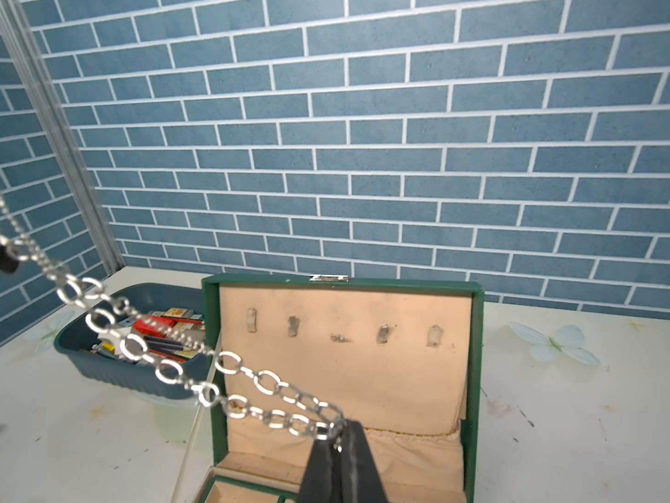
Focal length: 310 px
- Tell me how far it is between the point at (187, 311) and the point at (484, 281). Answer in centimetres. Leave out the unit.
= 53.4
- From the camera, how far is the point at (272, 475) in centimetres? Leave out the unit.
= 27.6
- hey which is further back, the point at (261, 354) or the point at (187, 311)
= point at (187, 311)
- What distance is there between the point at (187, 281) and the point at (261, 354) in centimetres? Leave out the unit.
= 47.2
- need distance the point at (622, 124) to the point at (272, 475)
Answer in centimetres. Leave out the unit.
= 57.3
